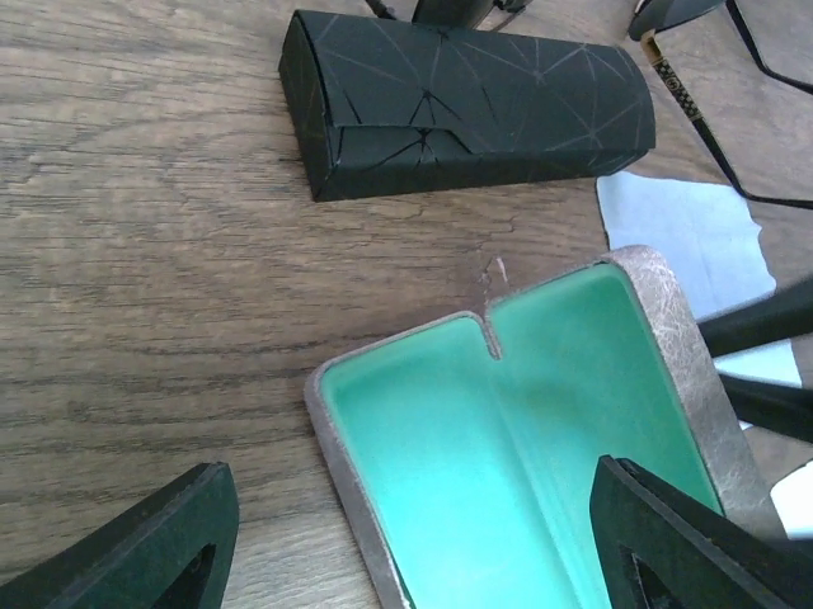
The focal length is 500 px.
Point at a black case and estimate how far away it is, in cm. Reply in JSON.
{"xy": [402, 107], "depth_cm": 16.0}
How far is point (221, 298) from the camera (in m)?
0.155
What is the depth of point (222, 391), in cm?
14.9
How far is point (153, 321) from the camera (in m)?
0.145
